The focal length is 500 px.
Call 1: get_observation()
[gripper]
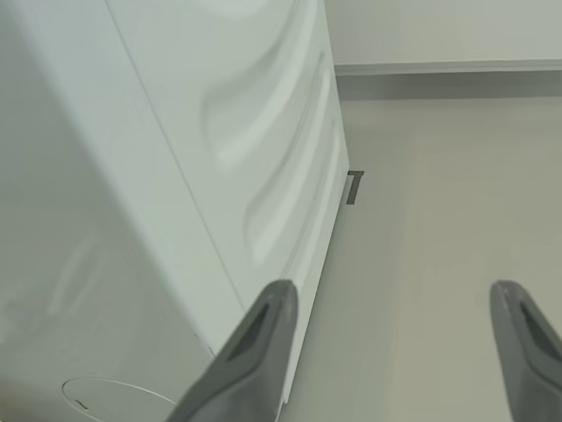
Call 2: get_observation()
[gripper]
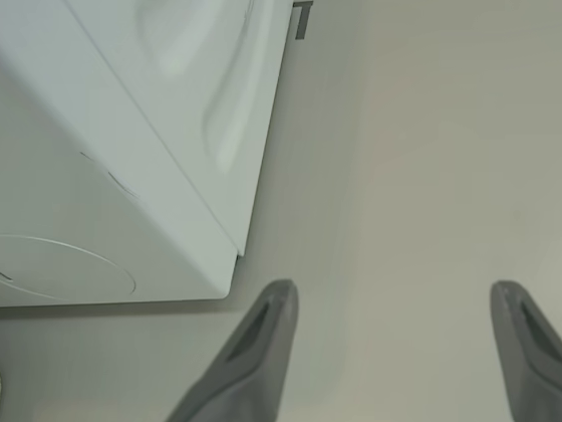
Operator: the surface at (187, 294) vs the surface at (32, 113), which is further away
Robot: the surface at (187, 294)
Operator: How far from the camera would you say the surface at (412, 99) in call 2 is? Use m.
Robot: around 0.559 metres
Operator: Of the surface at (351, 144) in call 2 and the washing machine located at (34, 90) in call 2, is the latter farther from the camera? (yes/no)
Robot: no
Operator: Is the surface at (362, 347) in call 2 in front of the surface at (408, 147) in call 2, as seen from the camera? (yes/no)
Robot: yes
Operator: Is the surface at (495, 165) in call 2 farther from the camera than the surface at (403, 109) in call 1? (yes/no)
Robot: no
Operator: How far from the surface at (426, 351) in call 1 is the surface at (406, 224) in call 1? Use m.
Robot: around 0.228 metres
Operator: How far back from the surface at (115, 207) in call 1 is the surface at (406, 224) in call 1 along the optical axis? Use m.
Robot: around 0.423 metres
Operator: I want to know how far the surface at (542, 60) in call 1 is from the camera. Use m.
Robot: around 0.859 metres
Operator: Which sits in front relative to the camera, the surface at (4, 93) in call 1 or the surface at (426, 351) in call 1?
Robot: the surface at (4, 93) in call 1
